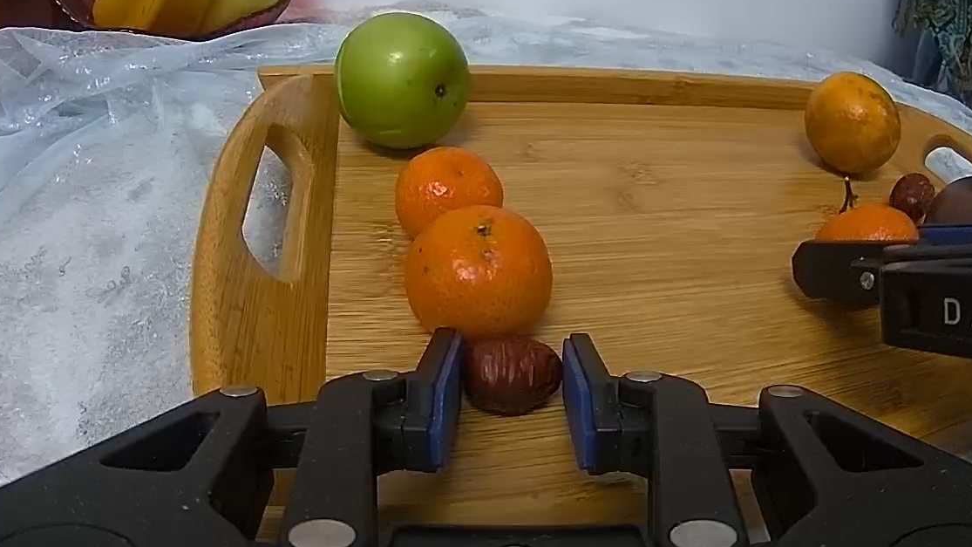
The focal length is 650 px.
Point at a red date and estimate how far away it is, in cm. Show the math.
Position in the image: (512, 373)
Endpoints: (508, 336), (517, 415)
Span in the image = √((517 - 508)² + (415 - 336)²) = 80 px
Physical span ≈ 2.0 cm
Distance = focal length × physical span / span in the image = 650 × 2.0 / 80 = 16.2 cm
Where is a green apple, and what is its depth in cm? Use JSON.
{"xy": [401, 92], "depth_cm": 25.4}
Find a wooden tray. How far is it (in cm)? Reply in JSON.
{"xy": [658, 163], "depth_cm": 29.7}
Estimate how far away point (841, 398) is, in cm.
17.6
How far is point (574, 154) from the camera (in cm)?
29.6
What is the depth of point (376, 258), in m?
0.216
